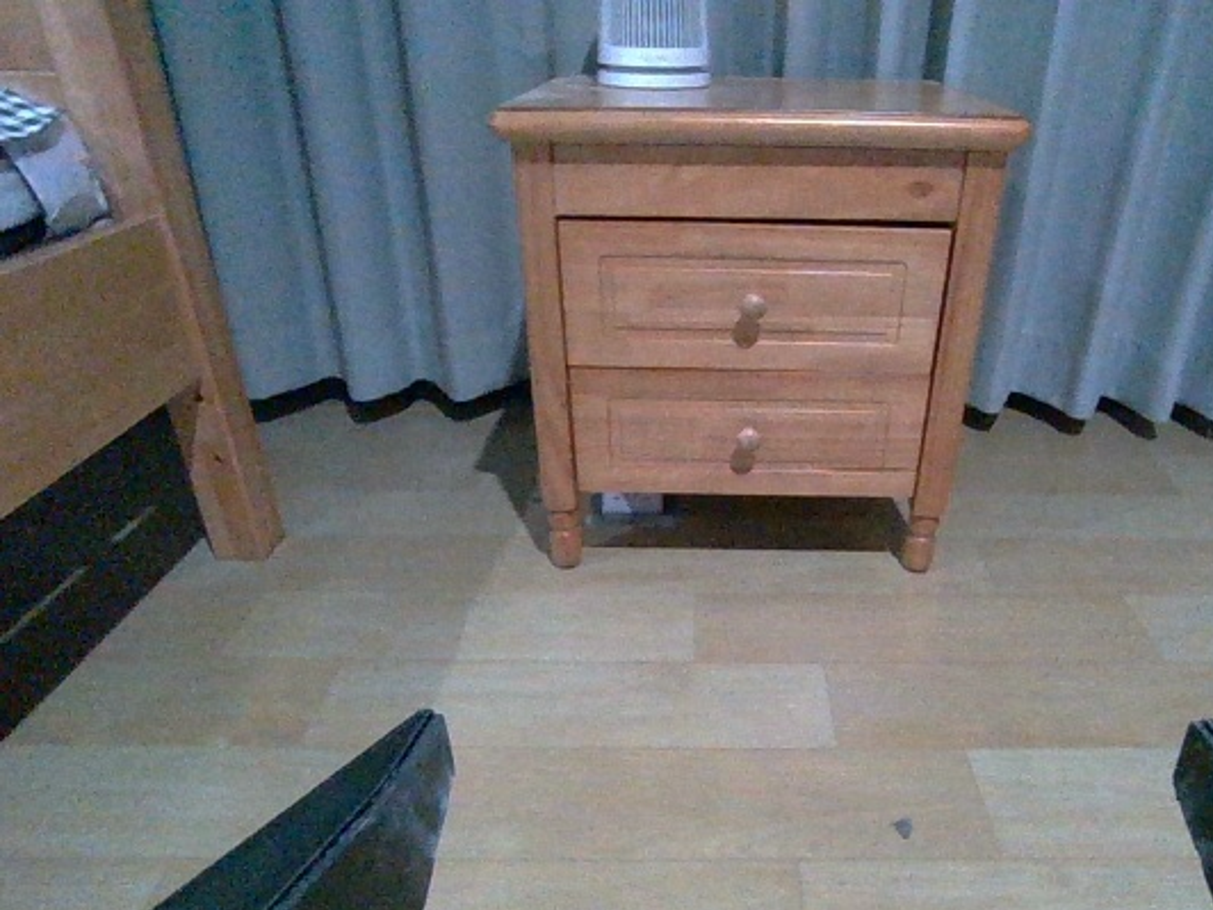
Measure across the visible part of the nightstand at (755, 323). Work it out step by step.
Real span ≈ 43.7 cm
Edge pixels: (527, 321), (976, 326)
Apparent span = sqrt((976 - 527)^2 + (326 - 321)^2) = 449 px
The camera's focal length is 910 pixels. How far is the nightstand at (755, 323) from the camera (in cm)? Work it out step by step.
Depth = focal length * real span / apparent span = 910 * 43.7 / 449 = 88.6 cm
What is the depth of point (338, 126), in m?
1.081
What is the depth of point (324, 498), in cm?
120.1
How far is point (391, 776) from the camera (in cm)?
8.6
